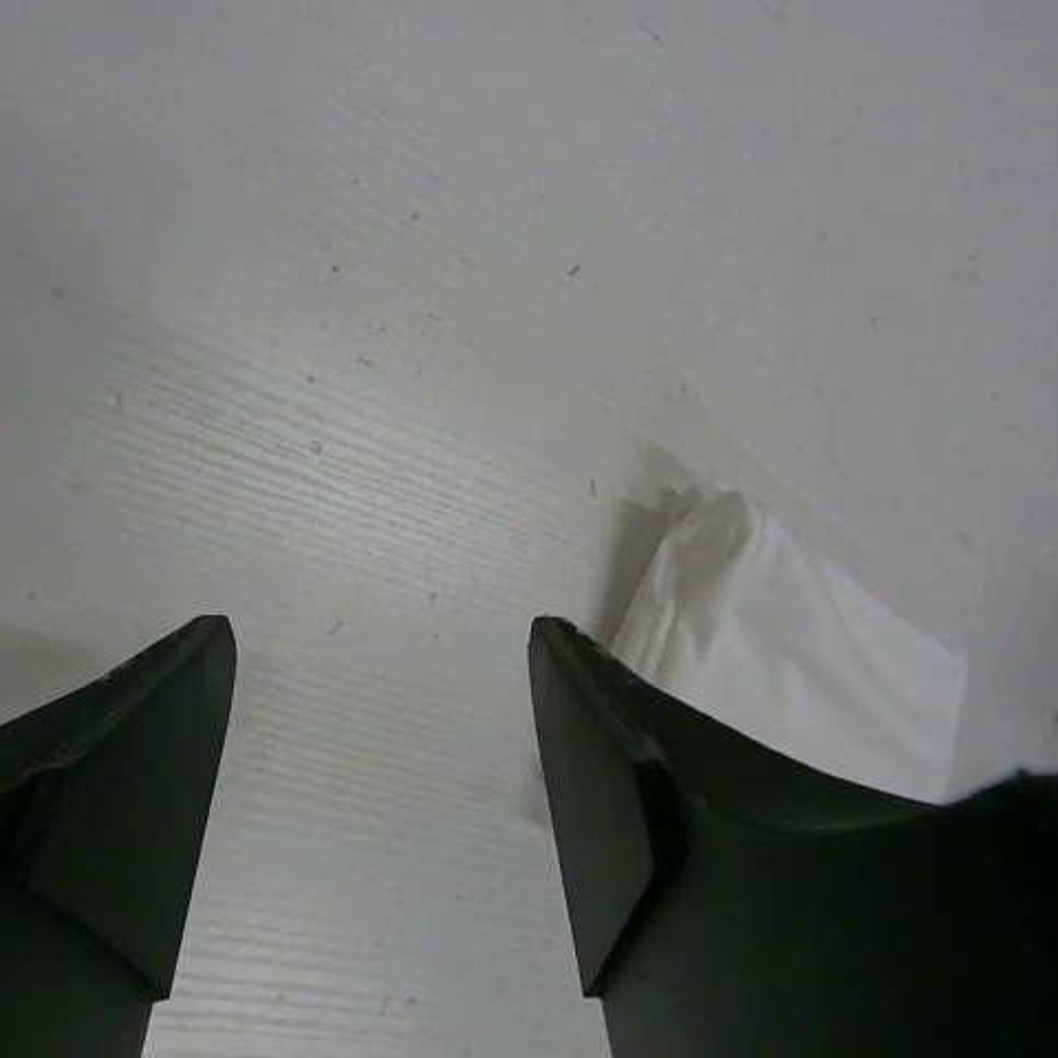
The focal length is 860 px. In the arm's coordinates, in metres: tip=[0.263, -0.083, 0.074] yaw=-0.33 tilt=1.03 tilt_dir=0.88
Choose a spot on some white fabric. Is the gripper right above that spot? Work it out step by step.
White fabric: pixel (746, 627)
Where the gripper would land: (247, 623)
Offset right in the image ~ 0.155 m
Offset up in the image ~ -0.005 m
Image right, in the arm's axes = (cos(yaw), sin(yaw)) = (cos(-0.33), sin(-0.33)) = (0.946, -0.324)
Image up, in the arm's axes = (-sin(yaw), cos(yaw)) = (0.324, 0.946)
Move = offset right * image right + offset up * image up = 0.155 * (0.946, -0.324) + (-0.005) * (0.324, 0.946) = (0.145, -0.055) m
Goal = tip + move = (0.263, -0.083) + (0.145, -0.055) = (0.408, -0.138) m
Distance to move = sqrt(0.145**2 + (-0.055)**2) = 0.155 m
Lined up (within 0.02 m)? 0.155 >= 0.02, so no
